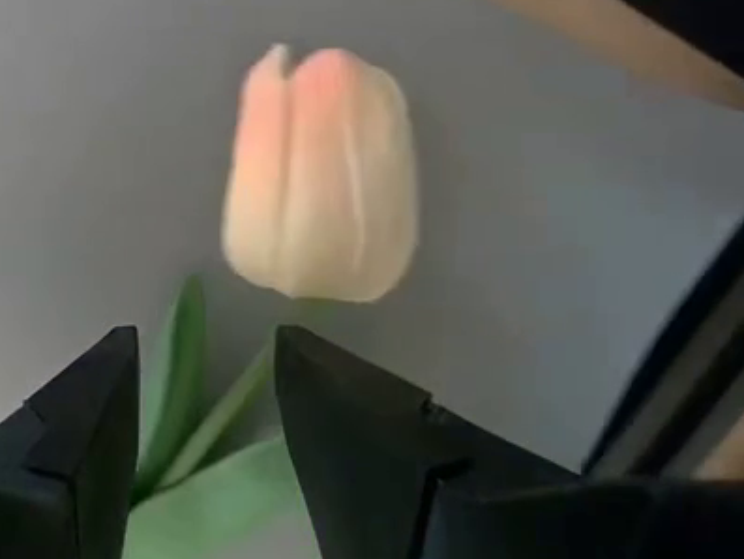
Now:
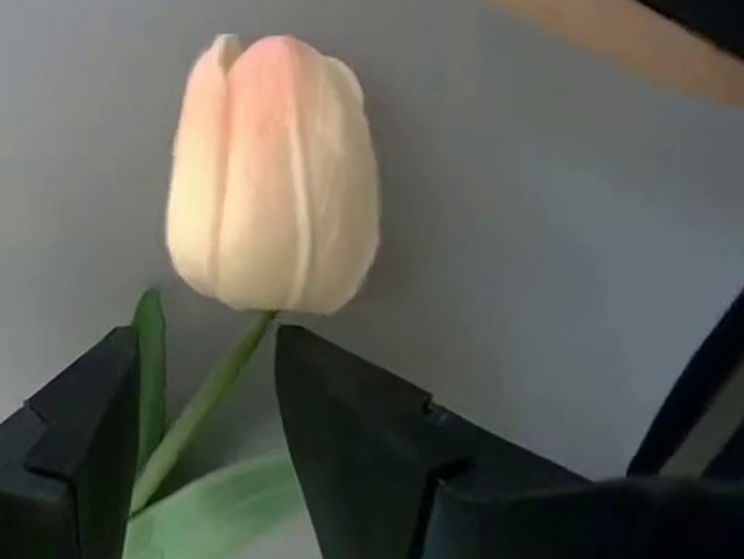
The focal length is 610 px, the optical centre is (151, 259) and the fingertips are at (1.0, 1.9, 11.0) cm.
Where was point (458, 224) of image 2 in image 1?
[476, 217]
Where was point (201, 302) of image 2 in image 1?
[255, 293]
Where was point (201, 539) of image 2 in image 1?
[231, 512]
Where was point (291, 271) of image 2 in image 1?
[345, 264]
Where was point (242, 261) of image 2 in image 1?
[300, 255]
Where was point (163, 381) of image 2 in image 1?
[201, 368]
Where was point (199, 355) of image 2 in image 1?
[246, 340]
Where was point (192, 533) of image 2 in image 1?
[230, 503]
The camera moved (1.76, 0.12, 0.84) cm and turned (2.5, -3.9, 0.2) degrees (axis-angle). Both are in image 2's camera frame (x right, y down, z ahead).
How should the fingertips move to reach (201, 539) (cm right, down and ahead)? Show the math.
Same point in image 1: (231, 512)
Lens distortion: small
With the camera's turn undone = (231, 512) rotated by (-2.5, 3.9, -0.2) degrees = (277, 547)
Disparity in x = 277 − 201 = 76 px
Pixels from centre = 277 − 151 = 126 px
Depth = (focal length × move right − pixels from centre × move ahead) / disparity = (610 × 1.76 − 126 × 0.84) / 76 = (1073.6 − 105.84) / 76 = 967.76 / 76 = 12.7 cm
Right of the camera = (x − centre x) × depth / focal length = (201 − 151) × 12.7 / 610 = 1.0 cm
Down from the camera = (y − centre y) × depth / focal length = (539 − 259) × 12.7 / 610 = 5.8 cm
From the fingertips = (right, down, depth) − fingertips = (1.0, 5.8, 12.7) − (1.0, 1.9, 11.0) = (0.0, 3.9, 1.7) cm
Between the fingers? no
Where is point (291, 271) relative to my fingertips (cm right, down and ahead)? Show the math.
Same point in image 1: (345, 264)
Lens distortion: small
With the camera's turn undone = (345, 264) rotated by (-2.5, 3.9, -0.2) degrees = (392, 290)
Disparity in x = 392 − 291 = 101 px
Pixels from centre = 392 − 151 = 241 px
Depth = (focal length × move right − pixels from centre × move ahead) / disparity = (610 × 1.76 − 241 × 0.84) / 101 = (1073.6 − 202.44) / 101 = 871.16 / 101 = 8.6 cm
Right of the camera = (x − centre x) × depth / focal length = (291 − 151) × 8.6 / 610 = 2.0 cm
Down from the camera = (y − centre y) × depth / focal length = (271 − 259) × 8.6 / 610 = 0.2 cm
From the fingertips = (right, down, depth) − fingertips = (2.0, 0.2, 8.6) − (1.0, 1.9, 11.0) = (1.0, -1.7, -2.4) cm
Between the fingers? no
